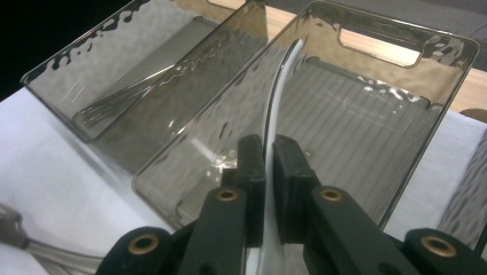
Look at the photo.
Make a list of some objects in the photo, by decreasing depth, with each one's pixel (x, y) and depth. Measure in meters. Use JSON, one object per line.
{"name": "clear plastic bin", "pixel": [136, 79], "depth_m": 0.355}
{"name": "metal utensil", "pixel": [94, 118], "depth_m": 0.325}
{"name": "clear plastic bin", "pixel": [365, 95], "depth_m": 0.282}
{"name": "metal utensil", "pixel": [12, 233], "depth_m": 0.244}

